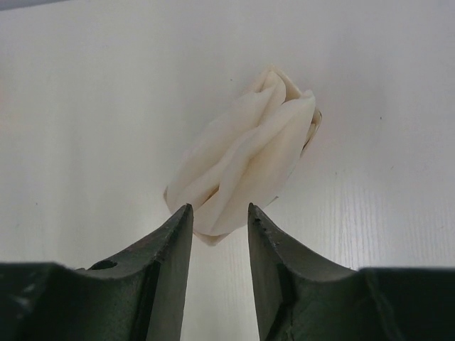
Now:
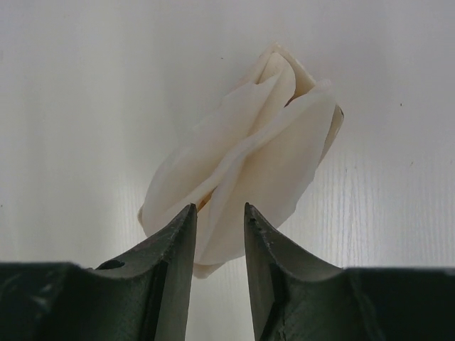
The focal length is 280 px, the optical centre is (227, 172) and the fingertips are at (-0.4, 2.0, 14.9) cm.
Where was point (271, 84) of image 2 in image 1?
[268, 93]
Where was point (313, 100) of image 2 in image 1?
[298, 104]
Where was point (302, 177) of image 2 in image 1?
[288, 166]
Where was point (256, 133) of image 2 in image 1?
[256, 128]
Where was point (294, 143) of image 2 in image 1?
[283, 139]
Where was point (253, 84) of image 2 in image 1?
[255, 93]
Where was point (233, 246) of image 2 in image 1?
[236, 220]
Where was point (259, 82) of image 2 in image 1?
[260, 91]
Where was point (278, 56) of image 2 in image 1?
[273, 74]
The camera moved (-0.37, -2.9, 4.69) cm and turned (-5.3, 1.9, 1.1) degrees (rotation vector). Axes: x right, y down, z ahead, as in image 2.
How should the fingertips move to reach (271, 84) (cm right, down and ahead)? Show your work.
In image 1: (268, 93)
Lens distortion: small
Without the rotation = (268, 93) rotated by (5.3, -1.9, -1.1) degrees = (258, 64)
Shift in y = 64 − 84 = -20 px
Pixels from centre = 64 − 172 = -108 px
Depth = (focal length × move down − pixels from centre × move ahead) / shift = (280 × (-2.9) − (-108) × 4.69) / (-20) = (-812 − (-506.52)) / (-20) = -305.48 / (-20) = 15.3 cm
Right of the camera = (x − centre x) × depth / focal length = (271 − 227) × 15.3 / 280 = 2.4 cm
Down from the camera = (y − centre y) × depth / focal length = (84 − 172) × 15.3 / 280 = -4.8 cm
From the fingertips = (right, down, depth) − fingertips = (2.4, -4.8, 15.3) − (-0.4, 2.0, 14.9) = (2.8, -6.8, 0.4) cm
If I closed now, would that point be between the fingertips? no
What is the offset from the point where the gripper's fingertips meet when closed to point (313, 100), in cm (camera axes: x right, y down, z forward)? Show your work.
In image 1: (298, 104)
Lens distortion: small
Without the rotation = (298, 104) rotated by (5.3, -1.9, -1.1) degrees = (288, 75)
Shift in x = 288 − 313 = -25 px
Pixels from centre = 288 − 227 = 61 px
Depth = (focal length × move right − pixels from centre × move ahead) / shift = (280 × (-0.37) − 61 × 4.69) / (-25) = (-103.6 − 286.09) / (-25) = -389.69 / (-25) = 15.6 cm
Right of the camera = (x − centre x) × depth / focal length = (313 − 227) × 15.6 / 280 = 4.8 cm
Down from the camera = (y − centre y) × depth / focal length = (100 − 172) × 15.6 / 280 = -4.0 cm
From the fingertips = (right, down, depth) − fingertips = (4.8, -4.0, 15.6) − (-0.4, 2.0, 14.9) = (5.2, -6.0, 0.7) cm
If I closed now, would that point be between the fingertips? no
